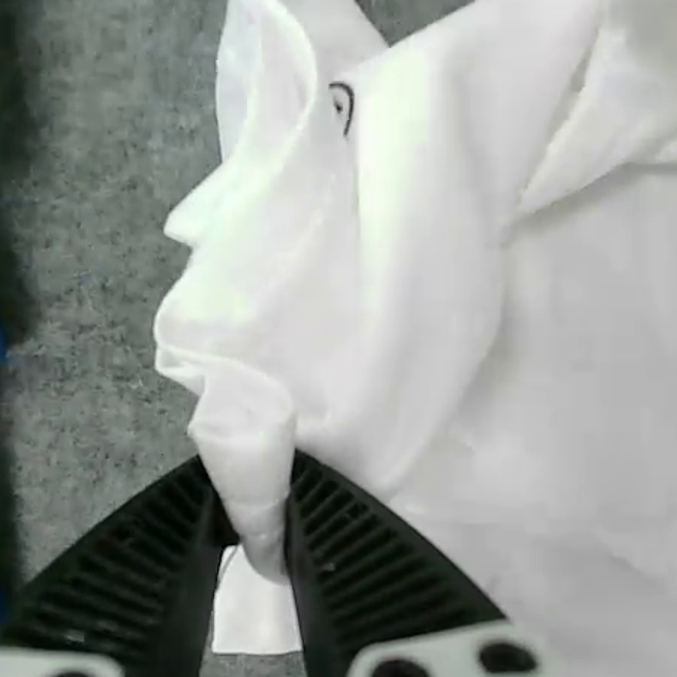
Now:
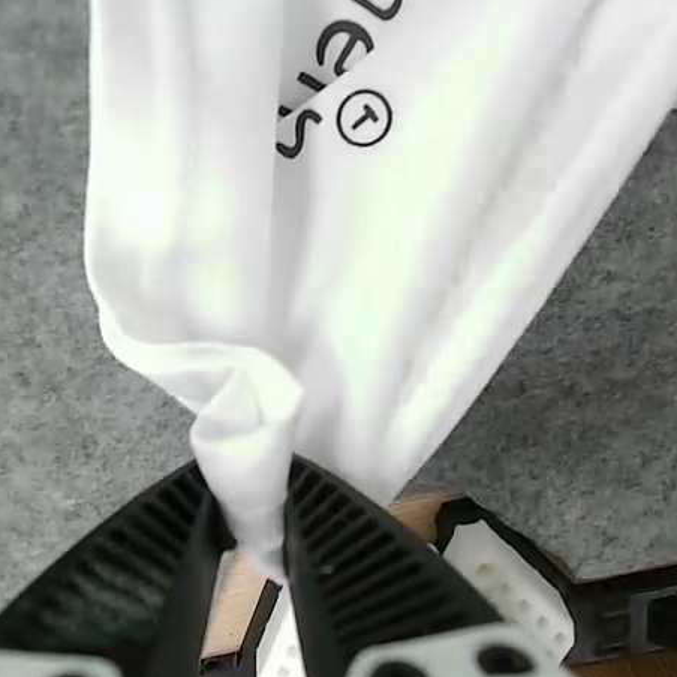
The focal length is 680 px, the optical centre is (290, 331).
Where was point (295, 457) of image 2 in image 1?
moved
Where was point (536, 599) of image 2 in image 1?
out of view
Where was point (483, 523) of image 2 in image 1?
out of view
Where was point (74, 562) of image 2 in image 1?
on the gripper
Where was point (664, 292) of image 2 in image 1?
out of view
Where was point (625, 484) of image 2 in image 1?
out of view
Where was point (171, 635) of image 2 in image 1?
on the gripper
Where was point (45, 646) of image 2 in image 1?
on the gripper
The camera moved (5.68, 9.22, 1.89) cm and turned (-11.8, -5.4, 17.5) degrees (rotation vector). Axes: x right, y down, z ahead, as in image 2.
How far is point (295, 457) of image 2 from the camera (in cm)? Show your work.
Same point in image 1: it moved, so can't triangulate
Depth ≈ 12.6 cm
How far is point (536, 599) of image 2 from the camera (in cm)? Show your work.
Same point in image 1: out of view, so can't triangulate
Depth ≈ 22.7 cm
